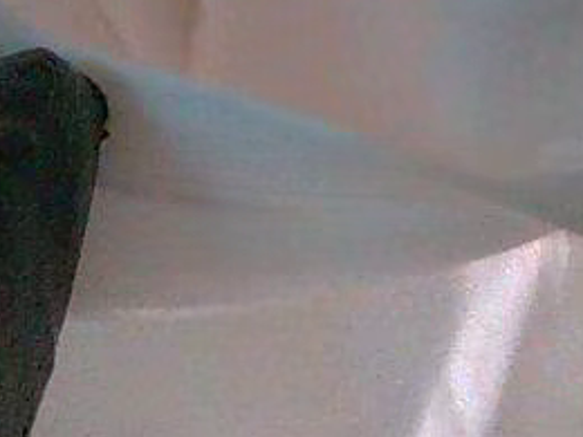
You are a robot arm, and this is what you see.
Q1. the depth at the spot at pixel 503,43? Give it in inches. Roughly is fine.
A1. Roughly 4 inches.

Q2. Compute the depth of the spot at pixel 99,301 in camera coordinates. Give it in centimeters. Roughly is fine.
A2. Roughly 11 centimeters.

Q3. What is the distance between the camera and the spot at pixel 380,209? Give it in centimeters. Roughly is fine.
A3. Roughly 11 centimeters.

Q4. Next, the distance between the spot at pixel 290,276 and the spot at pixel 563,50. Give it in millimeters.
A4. Roughly 42 millimeters.

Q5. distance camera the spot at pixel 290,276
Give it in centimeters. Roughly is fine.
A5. Roughly 11 centimeters.

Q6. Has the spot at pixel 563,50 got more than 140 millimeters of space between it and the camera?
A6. Nope.

